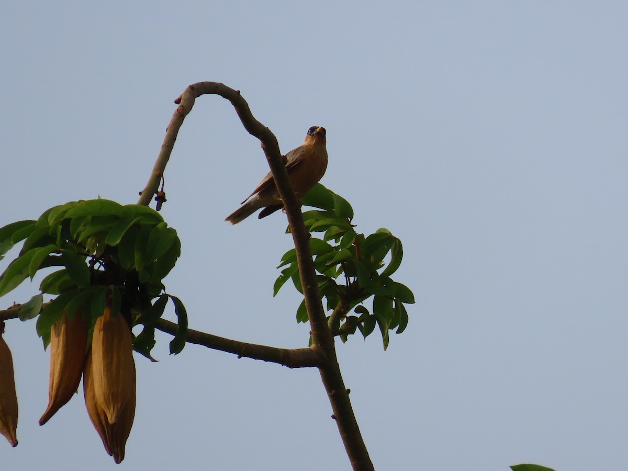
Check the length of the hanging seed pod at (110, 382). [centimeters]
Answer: roughly 17.2 cm
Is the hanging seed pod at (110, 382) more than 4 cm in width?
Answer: yes
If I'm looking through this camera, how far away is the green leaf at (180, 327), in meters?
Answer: roughly 1.417 m
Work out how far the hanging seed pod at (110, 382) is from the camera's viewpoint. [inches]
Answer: roughly 46.3 in
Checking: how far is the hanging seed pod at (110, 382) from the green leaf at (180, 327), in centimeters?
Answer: roughly 24.9 cm
